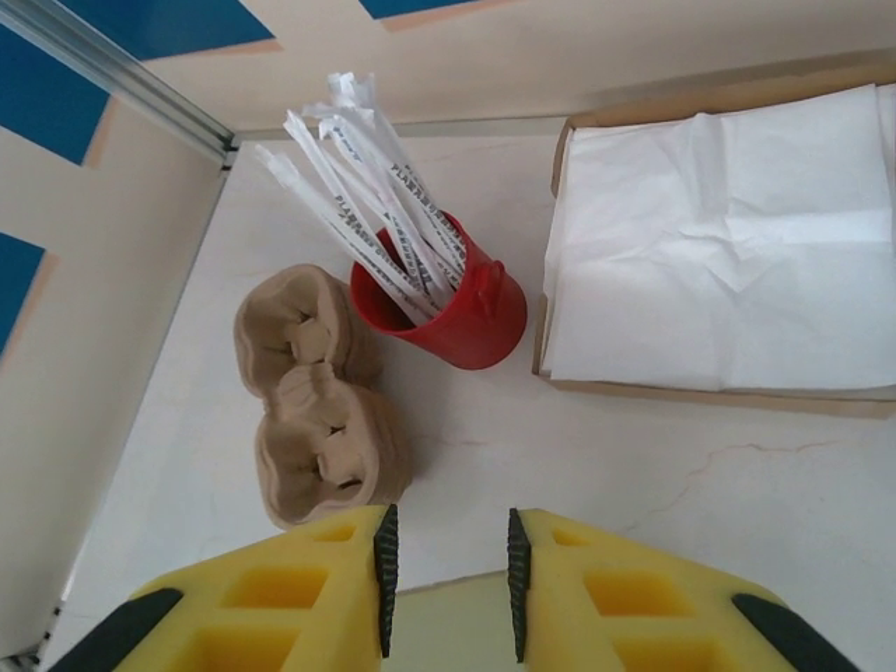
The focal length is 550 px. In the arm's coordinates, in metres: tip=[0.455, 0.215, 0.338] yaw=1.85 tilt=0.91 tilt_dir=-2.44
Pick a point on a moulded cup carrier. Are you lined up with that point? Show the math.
Moulded cup carrier: at (325, 412)
Spot straight below the gripper: (674, 532)
Gap right in the image ≈ -0.240 m
Gap up in the image ≈ 0.088 m
Image right, in the arm's axes = (cos(yaw), sin(yaw)) = (cos(1.85), sin(1.85)) = (-0.276, 0.961)
Image up, in the arm's axes = (-sin(yaw), cos(yaw)) = (-0.961, -0.276)
Move = gap right × image right + gap up × image up = -0.240 × (-0.276, 0.961) + 0.088 × (-0.961, -0.276) = (-0.018, -0.255) m
New position = tip + move = (0.455, 0.215) + (-0.018, -0.255) = (0.437, -0.040) m
Length of the move = √((-0.018)² + (-0.255)²) = 0.256 m
Lined up (within 0.02 m)? 0.256 ≥ 0.02, so no
